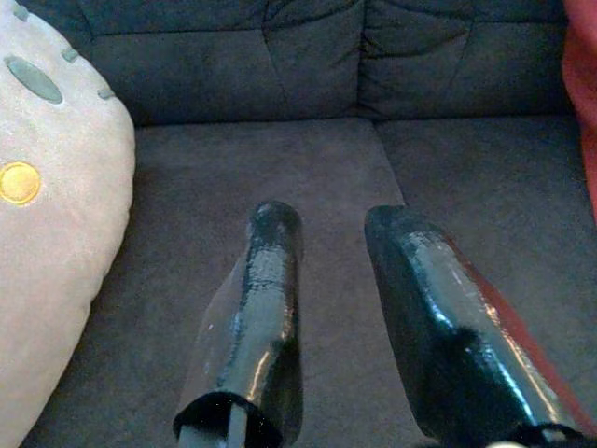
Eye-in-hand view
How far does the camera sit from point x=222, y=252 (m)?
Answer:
0.361m
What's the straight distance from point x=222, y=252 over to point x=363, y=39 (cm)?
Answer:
34.8cm
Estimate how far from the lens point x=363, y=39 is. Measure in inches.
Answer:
19.9in
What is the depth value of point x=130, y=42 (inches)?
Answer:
18.7in
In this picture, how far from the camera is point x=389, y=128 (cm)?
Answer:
54.7cm
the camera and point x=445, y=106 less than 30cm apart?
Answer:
no
